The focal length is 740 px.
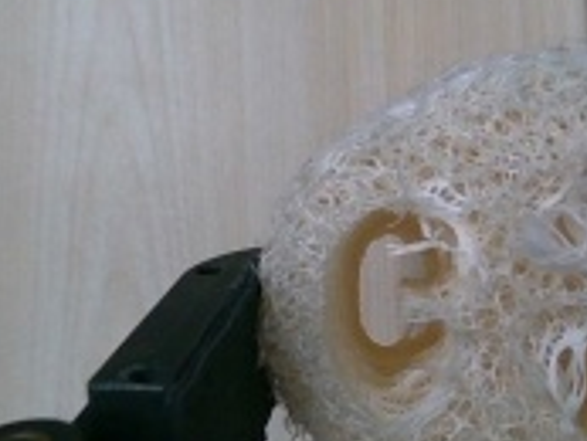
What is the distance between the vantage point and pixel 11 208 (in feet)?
0.736

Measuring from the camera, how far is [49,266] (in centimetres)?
22.2

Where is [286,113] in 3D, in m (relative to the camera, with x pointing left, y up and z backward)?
(0.001, 0.031, -0.216)

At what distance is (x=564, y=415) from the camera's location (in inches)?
2.81

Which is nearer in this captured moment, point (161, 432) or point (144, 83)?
point (161, 432)

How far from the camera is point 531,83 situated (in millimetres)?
71

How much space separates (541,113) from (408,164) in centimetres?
1.4

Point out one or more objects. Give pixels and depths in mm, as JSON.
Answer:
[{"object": "loofah", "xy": [514, 296], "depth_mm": 71}]

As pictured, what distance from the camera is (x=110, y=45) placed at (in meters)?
0.225

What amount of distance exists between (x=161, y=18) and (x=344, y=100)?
58 millimetres

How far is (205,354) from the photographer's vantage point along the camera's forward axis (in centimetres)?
7.4

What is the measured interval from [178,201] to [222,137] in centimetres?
2.2

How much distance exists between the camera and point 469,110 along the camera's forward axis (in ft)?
0.237

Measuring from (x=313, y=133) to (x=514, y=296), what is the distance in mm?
148

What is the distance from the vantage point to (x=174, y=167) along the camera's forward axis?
219mm

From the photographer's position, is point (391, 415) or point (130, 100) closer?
point (391, 415)

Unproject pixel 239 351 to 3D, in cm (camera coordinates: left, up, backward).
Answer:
(0.6, -1.4, -8.2)
